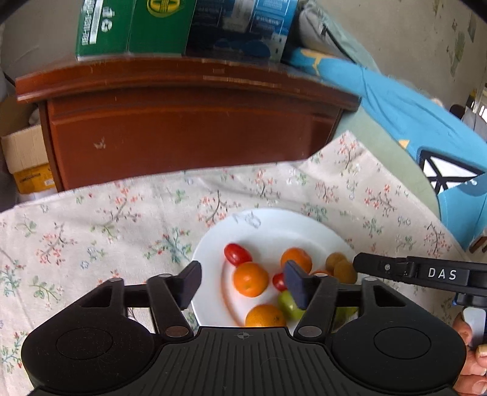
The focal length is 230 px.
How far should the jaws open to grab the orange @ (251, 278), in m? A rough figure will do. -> 0.03 meters.
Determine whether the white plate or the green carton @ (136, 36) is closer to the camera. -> The green carton.
